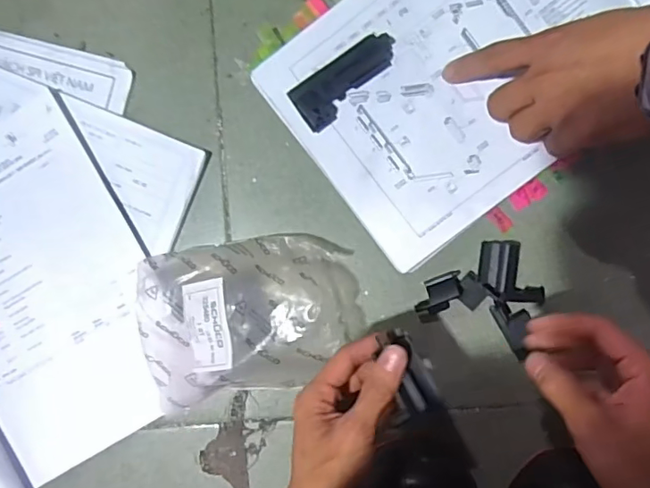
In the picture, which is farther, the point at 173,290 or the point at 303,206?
the point at 303,206

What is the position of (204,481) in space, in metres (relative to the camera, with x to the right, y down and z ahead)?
(-0.104, 0.205, 0.468)

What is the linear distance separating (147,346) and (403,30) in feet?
1.06

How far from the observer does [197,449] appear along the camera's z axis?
0.47 m

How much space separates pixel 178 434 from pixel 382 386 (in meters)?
0.21

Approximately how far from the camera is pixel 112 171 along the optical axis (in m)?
0.46

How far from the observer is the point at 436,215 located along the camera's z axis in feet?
1.42

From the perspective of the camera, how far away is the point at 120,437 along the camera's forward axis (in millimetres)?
464

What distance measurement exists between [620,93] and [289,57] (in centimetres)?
24.2

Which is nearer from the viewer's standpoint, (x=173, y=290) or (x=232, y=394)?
(x=173, y=290)

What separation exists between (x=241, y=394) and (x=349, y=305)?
12.1 centimetres

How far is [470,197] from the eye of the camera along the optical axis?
431mm

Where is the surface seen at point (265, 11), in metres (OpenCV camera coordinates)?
(-0.050, -0.194, 0.453)

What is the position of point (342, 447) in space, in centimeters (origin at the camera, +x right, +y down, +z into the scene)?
(1.1, 12.8, 34.0)

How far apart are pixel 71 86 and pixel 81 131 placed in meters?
0.04

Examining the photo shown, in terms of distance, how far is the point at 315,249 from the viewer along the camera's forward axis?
1.404ft

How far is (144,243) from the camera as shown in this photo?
0.46 meters

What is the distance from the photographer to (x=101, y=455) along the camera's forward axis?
465 mm

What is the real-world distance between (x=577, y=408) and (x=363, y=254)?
198 mm

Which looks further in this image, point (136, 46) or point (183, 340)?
point (136, 46)

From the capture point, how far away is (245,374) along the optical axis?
0.40 m
